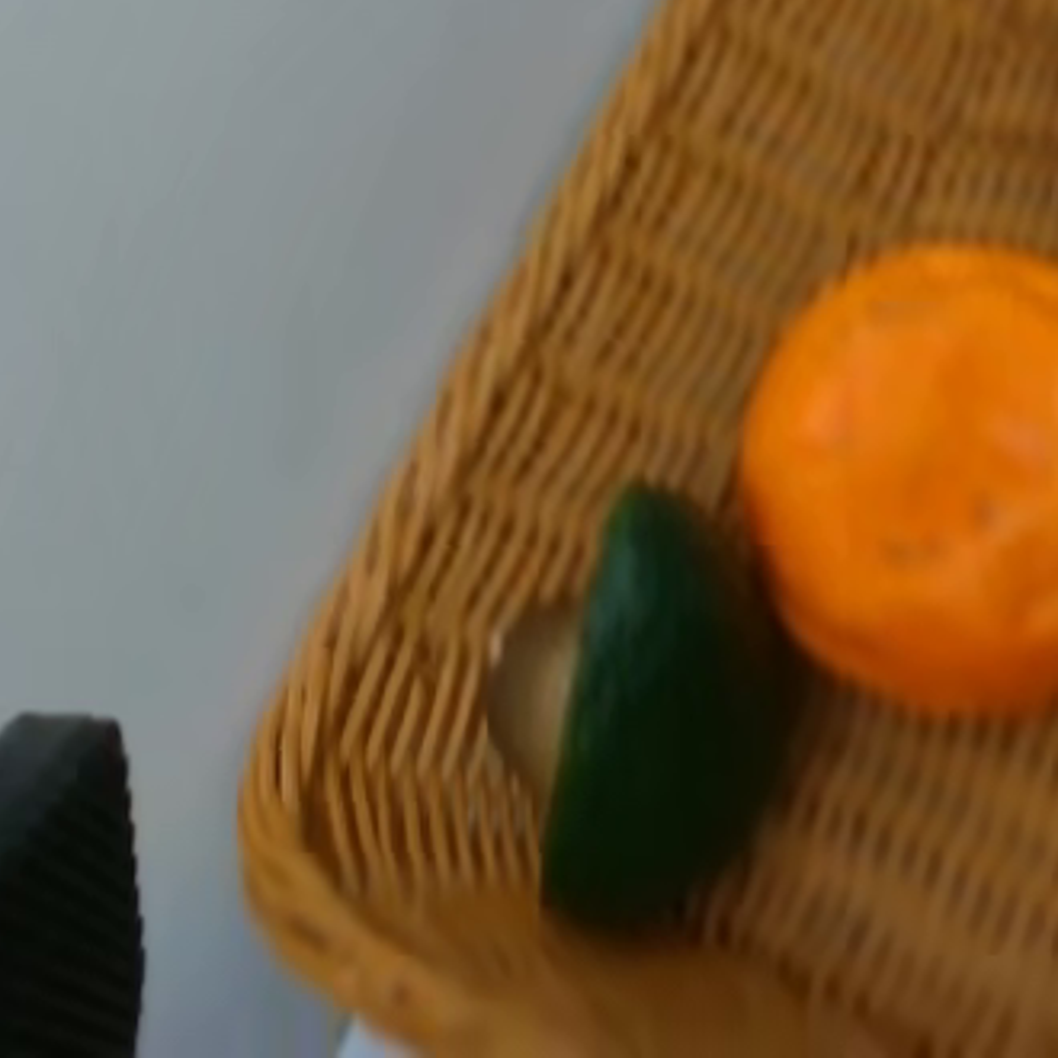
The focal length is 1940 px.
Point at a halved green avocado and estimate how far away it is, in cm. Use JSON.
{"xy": [649, 710], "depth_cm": 27.9}
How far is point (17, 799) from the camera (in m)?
0.100
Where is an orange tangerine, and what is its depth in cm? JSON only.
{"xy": [976, 472], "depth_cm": 28.4}
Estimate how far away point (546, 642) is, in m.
0.313
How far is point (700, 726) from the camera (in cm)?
28.7
